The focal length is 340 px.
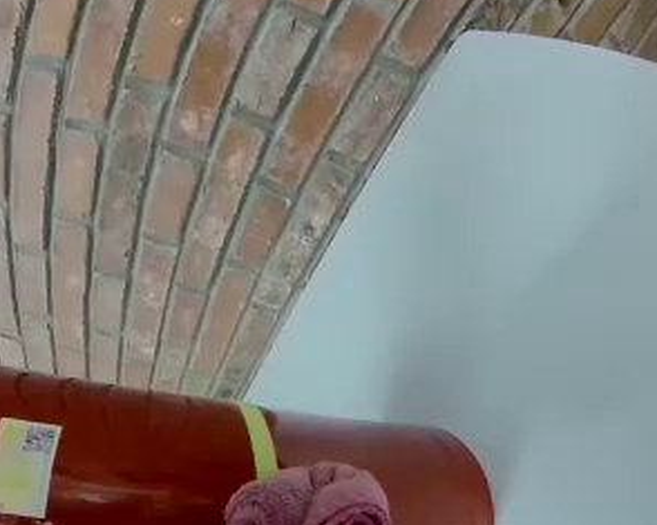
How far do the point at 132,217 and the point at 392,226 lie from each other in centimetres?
31.5

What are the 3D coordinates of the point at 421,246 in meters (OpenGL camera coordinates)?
(0.084, 0.016, -0.313)

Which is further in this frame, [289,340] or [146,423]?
[289,340]

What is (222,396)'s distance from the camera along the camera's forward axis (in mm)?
617

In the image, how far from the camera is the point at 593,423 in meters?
0.14

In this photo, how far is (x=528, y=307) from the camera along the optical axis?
20.0cm

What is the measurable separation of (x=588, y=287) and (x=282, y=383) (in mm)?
419

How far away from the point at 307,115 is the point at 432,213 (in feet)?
0.61

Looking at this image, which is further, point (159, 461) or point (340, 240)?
point (340, 240)

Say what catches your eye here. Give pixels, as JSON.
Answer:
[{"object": "red cylinder", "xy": [94, 459]}]

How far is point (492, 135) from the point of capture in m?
0.28

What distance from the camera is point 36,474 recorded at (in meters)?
0.08

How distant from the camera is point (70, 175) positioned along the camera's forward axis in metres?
0.36

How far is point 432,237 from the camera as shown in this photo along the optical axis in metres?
0.30

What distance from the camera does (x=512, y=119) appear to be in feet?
0.88

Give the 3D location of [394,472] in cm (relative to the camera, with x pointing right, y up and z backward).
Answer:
(3.5, -10.1, -14.2)

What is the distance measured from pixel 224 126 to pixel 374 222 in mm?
199

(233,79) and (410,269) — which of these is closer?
(410,269)
